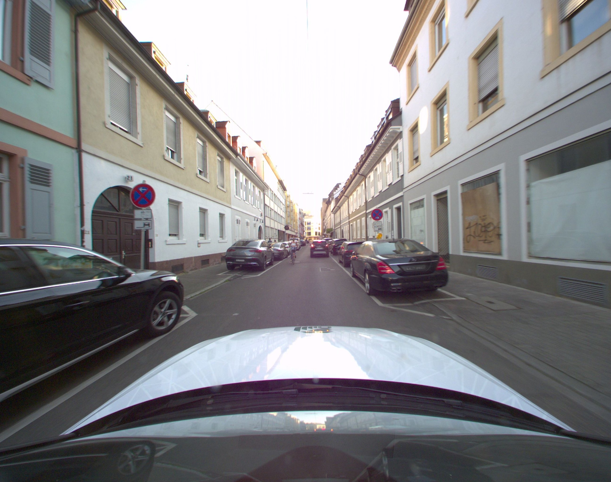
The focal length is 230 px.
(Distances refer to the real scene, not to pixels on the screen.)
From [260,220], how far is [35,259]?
24.6 m

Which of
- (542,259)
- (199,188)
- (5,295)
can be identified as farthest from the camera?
(199,188)

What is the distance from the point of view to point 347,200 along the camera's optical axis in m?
35.6

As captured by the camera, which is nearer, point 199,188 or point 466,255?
point 466,255

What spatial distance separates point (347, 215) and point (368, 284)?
30.1m

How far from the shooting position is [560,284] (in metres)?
4.97

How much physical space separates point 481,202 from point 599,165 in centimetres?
295

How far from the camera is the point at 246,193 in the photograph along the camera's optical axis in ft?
72.3

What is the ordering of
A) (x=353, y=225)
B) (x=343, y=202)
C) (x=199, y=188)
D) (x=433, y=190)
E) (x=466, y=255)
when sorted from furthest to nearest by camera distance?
(x=343, y=202) → (x=353, y=225) → (x=199, y=188) → (x=433, y=190) → (x=466, y=255)

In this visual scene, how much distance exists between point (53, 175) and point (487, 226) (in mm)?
11707

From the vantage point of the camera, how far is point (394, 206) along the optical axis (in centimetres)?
1520

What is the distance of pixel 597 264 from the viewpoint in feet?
14.2

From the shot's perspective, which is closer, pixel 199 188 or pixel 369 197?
pixel 199 188

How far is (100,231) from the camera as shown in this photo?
6.92 metres

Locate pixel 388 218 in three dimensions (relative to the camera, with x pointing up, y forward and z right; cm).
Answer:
(148, 1617, 558)

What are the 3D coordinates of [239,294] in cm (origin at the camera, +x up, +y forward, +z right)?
(-163, 693, -214)

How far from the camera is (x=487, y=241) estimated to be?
23.1 feet

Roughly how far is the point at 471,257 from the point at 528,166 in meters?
3.17

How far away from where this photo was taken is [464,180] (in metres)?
7.98

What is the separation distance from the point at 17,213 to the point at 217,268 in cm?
830

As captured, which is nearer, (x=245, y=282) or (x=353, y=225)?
(x=245, y=282)

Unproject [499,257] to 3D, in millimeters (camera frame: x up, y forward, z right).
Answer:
(-520, 6576, 5468)

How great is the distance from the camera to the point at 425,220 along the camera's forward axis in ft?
35.7
